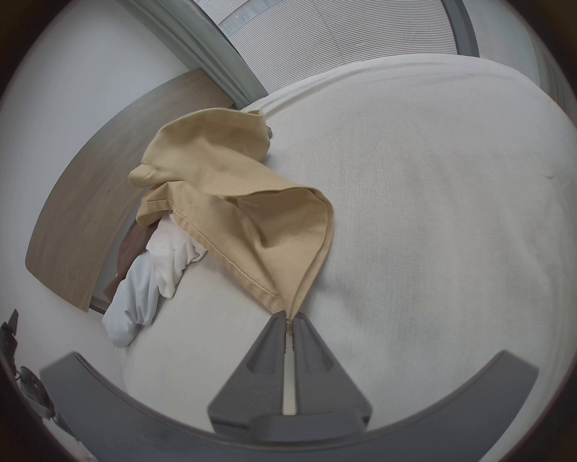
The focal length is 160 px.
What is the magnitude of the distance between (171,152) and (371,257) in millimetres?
231

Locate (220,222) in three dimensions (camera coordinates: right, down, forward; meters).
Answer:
(-0.056, -0.008, 0.124)

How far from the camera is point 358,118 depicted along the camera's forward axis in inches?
6.63

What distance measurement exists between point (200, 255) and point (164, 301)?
0.104 meters

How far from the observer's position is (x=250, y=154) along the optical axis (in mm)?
188

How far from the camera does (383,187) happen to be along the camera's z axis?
10.5 cm

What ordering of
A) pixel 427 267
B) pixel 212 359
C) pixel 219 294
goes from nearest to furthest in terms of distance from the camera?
1. pixel 427 267
2. pixel 212 359
3. pixel 219 294

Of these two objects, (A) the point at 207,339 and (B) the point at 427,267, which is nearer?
(B) the point at 427,267

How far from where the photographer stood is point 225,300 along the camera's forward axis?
12.6 cm

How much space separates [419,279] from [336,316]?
0.167ft

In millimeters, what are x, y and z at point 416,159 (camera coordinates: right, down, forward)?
(106, -59, 100)

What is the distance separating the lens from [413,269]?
0.231 ft

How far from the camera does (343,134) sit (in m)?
0.164

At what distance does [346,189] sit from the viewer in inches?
4.80

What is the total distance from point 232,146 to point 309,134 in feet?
0.361

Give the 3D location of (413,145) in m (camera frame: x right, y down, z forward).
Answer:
(0.114, -0.078, 0.106)

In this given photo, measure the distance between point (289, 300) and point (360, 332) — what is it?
0.142 ft

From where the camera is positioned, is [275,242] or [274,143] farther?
[274,143]

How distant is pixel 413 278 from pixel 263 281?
0.092 metres

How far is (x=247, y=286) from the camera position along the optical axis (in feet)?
0.349

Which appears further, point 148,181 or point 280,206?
point 148,181

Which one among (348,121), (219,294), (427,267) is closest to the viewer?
(427,267)

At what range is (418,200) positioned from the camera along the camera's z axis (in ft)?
0.281
